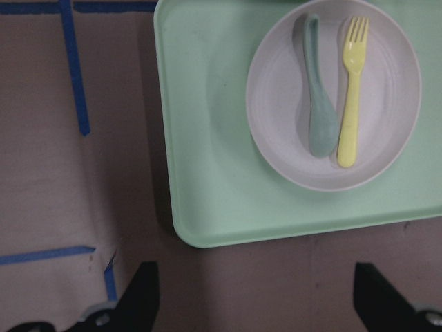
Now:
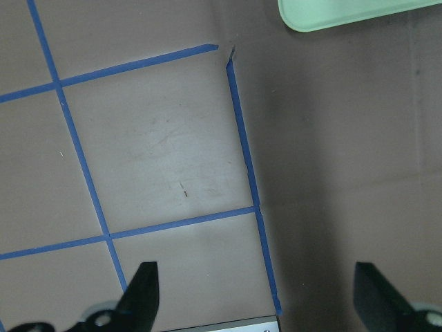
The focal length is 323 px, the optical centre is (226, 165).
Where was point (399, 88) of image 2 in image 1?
[298, 299]
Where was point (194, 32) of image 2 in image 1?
[64, 232]
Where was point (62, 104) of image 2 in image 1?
out of view
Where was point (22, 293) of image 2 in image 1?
out of view
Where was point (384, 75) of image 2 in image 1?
[284, 286]
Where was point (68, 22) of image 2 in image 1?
out of view
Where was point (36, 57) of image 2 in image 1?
out of view
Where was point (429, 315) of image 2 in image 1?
on the gripper
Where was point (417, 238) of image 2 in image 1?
out of view
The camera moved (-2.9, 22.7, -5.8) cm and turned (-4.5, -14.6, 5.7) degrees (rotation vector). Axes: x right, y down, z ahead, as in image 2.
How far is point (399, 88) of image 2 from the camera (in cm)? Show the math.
Same point in image 1: (298, 299)
Lens distortion: small
With the camera's turn undone = (298, 299) rotated by (4.5, 14.6, -5.7) degrees = (401, 269)
Disparity in y = 269 - 88 = 181 px
Pixels from centre = 269 - 165 = 104 px
Depth = (focal length · move down - pixels from centre · move ahead) / disparity = (323 · 22.7 - 104 · (-5.8)) / 181 = (7332.1 - (-603.2)) / 181 = 7935.3 / 181 = 43.8 cm
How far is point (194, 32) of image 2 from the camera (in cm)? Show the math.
Same point in image 1: (64, 232)
Lens distortion: small
With the camera's turn undone = (64, 232) rotated by (4.5, 14.6, -5.7) degrees = (164, 212)
Disparity in y = 212 - 32 = 180 px
Pixels from centre = 212 - 165 = 47 px
Depth = (focal length · move down - pixels from centre · move ahead) / disparity = (323 · 22.7 - 47 · (-5.8)) / 180 = (7332.1 - (-272.6)) / 180 = 7604.7 / 180 = 42.2 cm
